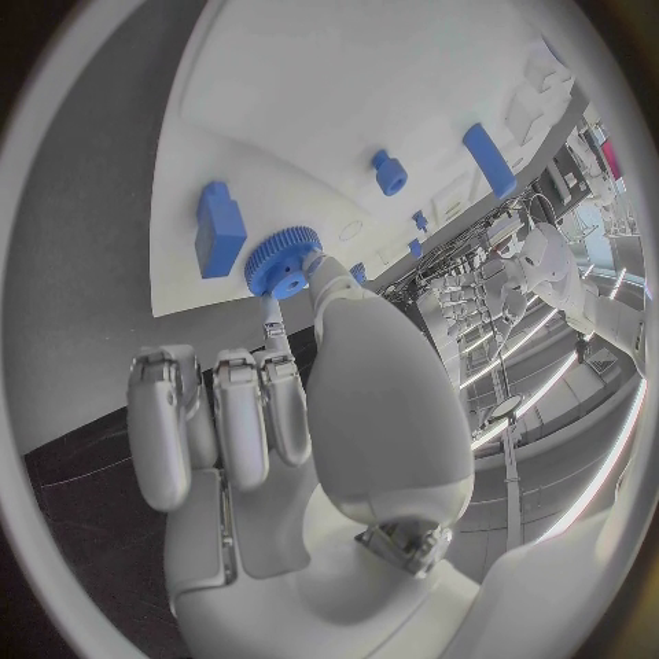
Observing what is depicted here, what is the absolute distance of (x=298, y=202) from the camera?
0.319 ft

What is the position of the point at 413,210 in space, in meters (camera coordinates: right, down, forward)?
(0.099, -0.104, 0.171)

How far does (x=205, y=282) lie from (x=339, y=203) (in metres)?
0.102

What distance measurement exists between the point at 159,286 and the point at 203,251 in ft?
0.178

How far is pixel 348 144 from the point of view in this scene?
0.060 metres

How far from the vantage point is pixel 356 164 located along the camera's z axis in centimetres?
7.2

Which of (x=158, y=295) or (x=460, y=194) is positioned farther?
(x=460, y=194)

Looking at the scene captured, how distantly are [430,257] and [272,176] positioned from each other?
2.059 ft

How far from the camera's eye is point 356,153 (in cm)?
6.6

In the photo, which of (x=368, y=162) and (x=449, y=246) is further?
(x=449, y=246)

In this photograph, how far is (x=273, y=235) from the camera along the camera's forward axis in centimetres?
11.0

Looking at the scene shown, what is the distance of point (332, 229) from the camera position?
142 millimetres

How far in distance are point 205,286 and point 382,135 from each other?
0.128 metres

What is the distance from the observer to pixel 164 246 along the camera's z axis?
0.066 metres

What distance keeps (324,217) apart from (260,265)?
0.174ft

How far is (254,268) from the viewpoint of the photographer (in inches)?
4.45

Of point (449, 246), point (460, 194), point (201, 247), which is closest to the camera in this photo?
point (201, 247)

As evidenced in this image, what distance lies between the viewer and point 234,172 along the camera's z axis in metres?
0.061

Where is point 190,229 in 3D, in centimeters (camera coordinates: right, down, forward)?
(-6.3, -3.8, 7.0)

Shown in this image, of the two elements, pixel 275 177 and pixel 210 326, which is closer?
pixel 275 177

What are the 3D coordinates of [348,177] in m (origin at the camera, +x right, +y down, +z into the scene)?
(0.013, -0.061, 0.080)

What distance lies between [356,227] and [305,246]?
0.203 ft

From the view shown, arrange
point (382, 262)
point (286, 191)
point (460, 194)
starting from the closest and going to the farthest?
point (286, 191) → point (460, 194) → point (382, 262)
